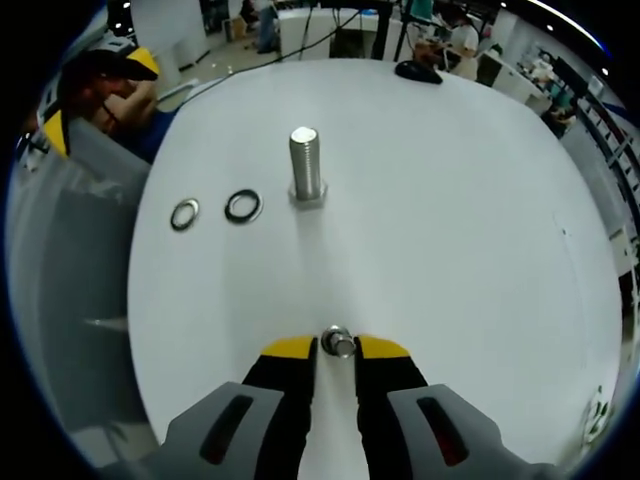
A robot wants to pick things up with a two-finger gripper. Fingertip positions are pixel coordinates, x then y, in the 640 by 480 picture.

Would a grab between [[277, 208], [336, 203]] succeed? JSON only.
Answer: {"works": false, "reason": "misses"}

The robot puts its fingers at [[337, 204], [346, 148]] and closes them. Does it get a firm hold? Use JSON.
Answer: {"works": false, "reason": "slips"}

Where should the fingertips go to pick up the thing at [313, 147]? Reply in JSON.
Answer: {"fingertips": [[272, 174], [338, 161]]}

